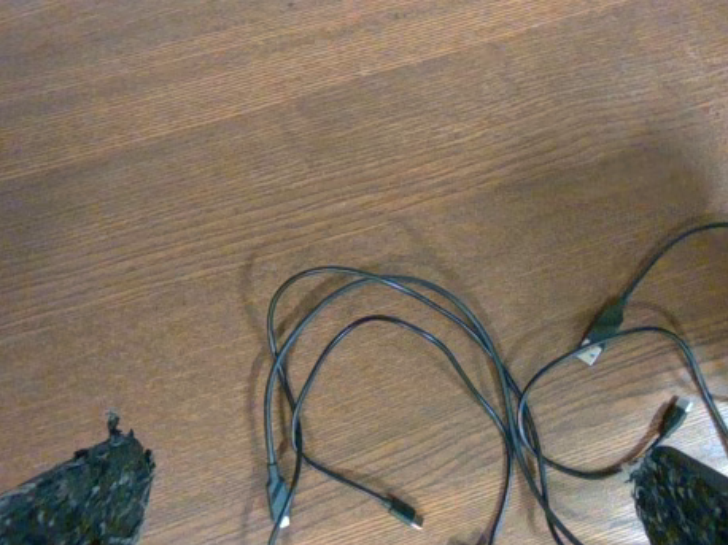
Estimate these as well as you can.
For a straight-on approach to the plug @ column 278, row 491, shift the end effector 3.0 inches to the left and 7.1 inches down.
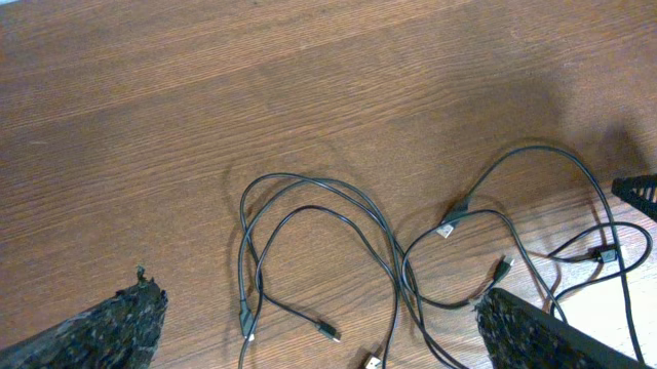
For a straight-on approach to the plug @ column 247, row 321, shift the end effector 3.0 inches to the left and 7.2 inches down.
